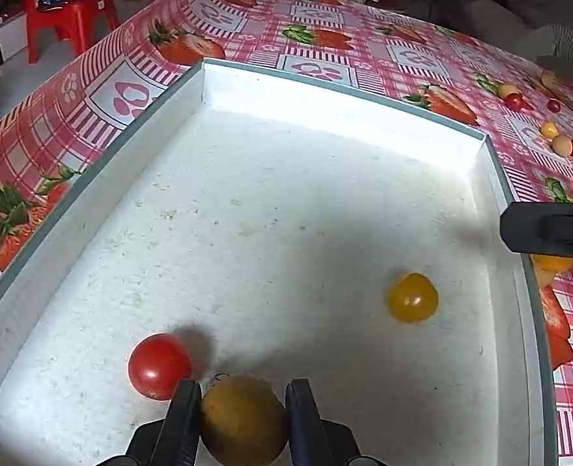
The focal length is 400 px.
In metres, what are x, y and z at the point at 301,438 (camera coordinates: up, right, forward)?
(-0.050, 0.005, 0.089)

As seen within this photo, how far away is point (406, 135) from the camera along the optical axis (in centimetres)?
27.2

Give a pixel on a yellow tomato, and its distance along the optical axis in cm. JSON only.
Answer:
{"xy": [413, 297], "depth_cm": 16.1}

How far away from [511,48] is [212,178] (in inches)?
76.01

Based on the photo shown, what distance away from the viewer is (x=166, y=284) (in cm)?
16.6

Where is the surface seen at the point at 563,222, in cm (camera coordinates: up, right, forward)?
(0.7, 9.6, 11.5)

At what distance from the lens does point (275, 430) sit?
0.340 feet

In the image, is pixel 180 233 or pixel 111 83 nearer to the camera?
pixel 180 233

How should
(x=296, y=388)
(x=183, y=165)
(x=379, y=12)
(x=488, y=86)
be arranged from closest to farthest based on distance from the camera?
(x=296, y=388) < (x=183, y=165) < (x=488, y=86) < (x=379, y=12)

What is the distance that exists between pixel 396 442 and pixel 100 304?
0.132 metres

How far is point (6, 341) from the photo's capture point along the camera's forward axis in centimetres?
12.1

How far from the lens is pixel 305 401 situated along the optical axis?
103 mm

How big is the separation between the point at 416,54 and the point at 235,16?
235 mm

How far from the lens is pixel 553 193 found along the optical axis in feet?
0.988

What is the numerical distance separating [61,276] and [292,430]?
0.393ft

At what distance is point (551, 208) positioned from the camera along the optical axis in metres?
0.123

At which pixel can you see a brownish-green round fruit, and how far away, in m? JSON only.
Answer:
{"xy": [243, 431], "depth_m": 0.099}

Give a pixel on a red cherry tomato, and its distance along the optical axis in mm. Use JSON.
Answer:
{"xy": [160, 365], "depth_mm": 120}

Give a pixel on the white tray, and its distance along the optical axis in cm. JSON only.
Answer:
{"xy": [344, 103], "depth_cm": 26.8}

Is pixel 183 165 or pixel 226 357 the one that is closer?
pixel 226 357

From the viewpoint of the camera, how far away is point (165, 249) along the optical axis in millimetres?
180
